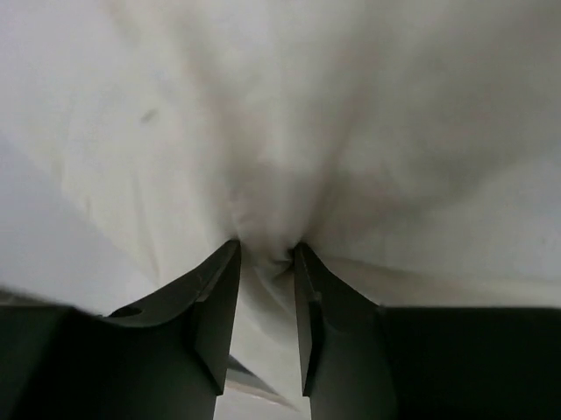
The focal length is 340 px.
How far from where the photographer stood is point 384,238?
5.15 inches

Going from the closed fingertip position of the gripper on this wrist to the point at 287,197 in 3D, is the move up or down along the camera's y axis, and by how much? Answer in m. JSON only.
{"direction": "up", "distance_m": 0.023}

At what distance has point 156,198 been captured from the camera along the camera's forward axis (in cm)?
16.5

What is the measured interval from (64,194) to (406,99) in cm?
17.6

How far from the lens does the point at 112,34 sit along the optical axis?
4.68 inches

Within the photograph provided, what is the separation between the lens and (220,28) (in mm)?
107

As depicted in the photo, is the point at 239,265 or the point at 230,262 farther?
the point at 239,265

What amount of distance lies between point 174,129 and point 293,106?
52 mm

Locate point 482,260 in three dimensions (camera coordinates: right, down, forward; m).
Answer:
(0.072, 0.016, 0.121)

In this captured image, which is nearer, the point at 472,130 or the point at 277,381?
the point at 472,130

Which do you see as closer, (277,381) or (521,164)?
(521,164)

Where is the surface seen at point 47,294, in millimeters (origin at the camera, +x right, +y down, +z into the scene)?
(-186, 63, 271)

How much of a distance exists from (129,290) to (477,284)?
19.8 centimetres

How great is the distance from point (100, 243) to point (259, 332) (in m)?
0.107

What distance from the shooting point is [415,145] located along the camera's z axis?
4.21 inches

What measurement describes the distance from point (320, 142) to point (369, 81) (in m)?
0.025

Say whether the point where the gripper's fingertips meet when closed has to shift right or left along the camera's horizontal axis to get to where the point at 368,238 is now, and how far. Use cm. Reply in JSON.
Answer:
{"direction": "right", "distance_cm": 4.0}

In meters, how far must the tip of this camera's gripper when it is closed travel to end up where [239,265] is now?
0.013

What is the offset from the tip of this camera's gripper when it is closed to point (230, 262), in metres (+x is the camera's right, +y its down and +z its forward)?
(-0.012, 0.001, -0.024)

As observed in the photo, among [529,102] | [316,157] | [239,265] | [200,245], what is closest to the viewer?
[529,102]

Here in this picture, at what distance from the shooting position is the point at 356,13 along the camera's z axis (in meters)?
0.092

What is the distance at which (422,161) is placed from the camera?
0.355 feet

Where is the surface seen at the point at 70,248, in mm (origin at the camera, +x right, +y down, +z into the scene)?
(-132, 21, 214)

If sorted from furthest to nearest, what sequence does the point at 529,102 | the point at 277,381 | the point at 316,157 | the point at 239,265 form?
the point at 277,381
the point at 239,265
the point at 316,157
the point at 529,102

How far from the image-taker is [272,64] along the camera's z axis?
108 millimetres

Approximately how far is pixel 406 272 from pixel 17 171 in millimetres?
204

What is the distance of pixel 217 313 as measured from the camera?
0.334ft
